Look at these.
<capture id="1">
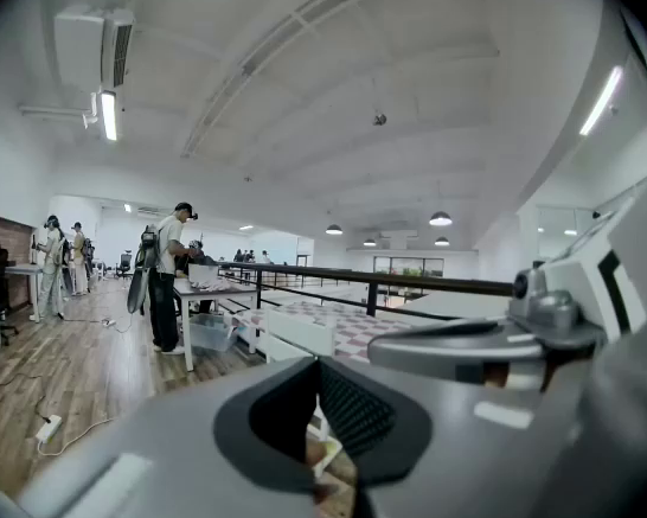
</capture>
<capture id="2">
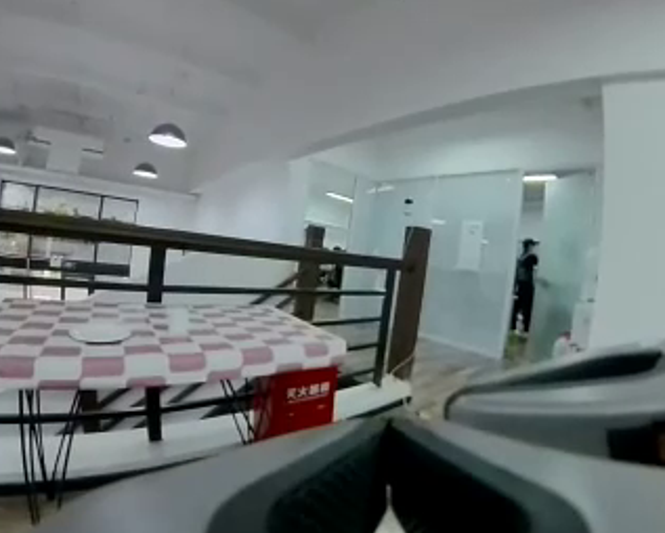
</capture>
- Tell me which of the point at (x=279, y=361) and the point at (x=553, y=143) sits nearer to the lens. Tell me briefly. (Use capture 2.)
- Going with the point at (x=279, y=361).
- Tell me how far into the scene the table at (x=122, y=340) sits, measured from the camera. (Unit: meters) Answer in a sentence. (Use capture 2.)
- I'd estimate 0.71 m.
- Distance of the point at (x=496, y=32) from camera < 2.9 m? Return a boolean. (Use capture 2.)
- True
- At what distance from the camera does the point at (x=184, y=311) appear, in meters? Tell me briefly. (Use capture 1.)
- About 1.22 m from the camera.
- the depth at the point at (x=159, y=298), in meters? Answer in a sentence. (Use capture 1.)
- It's about 1.30 m away.
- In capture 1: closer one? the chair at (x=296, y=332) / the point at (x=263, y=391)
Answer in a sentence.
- I'd say the point at (x=263, y=391).
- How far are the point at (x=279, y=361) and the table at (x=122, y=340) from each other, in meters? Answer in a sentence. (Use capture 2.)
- My estimate is 0.39 m.
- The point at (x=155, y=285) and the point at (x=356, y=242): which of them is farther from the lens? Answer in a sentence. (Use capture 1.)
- My answer is the point at (x=356, y=242).
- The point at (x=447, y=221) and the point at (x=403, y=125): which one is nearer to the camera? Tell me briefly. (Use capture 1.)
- the point at (x=403, y=125)
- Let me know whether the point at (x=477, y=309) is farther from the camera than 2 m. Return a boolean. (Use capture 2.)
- True
